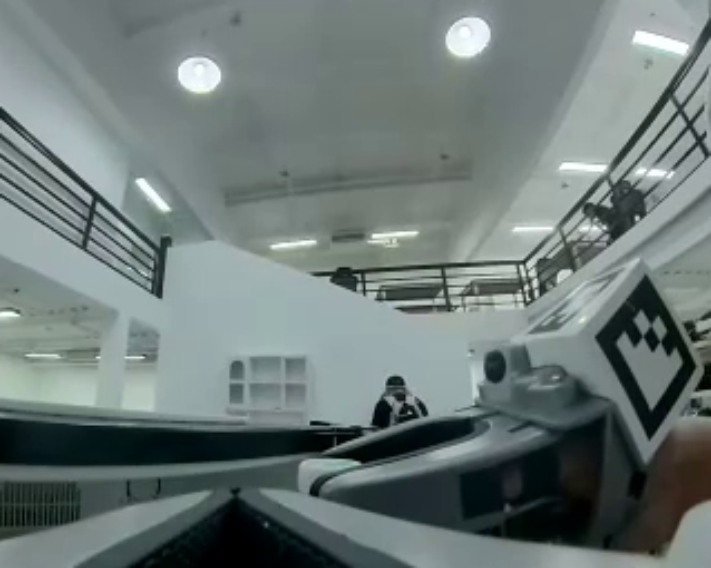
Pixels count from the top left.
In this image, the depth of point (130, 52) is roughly 141 inches.
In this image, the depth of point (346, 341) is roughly 165 inches.
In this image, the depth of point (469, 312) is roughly 226 inches.
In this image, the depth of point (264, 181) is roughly 267 inches.
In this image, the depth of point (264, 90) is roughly 192 inches.
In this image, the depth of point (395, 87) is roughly 207 inches.
